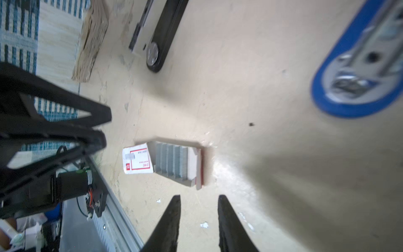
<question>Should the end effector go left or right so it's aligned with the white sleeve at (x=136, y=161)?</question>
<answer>Looks like left.</answer>
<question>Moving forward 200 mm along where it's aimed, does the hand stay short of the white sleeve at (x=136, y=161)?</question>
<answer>No.</answer>
